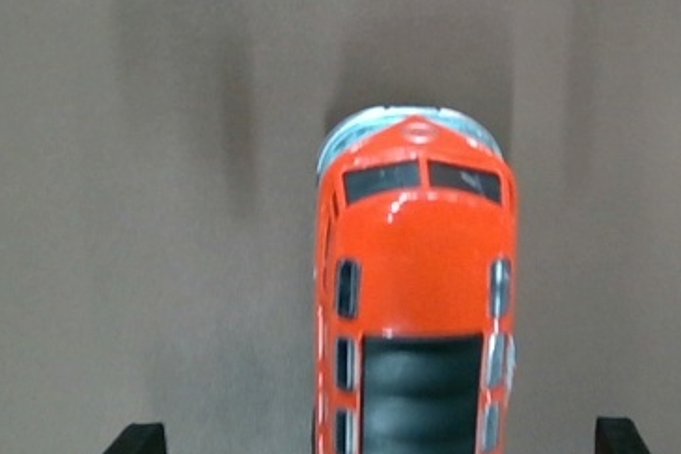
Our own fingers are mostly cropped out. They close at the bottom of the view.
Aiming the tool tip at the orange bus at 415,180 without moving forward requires 0.7cm right and 5.9cm up.
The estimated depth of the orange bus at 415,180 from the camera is 15.1cm.
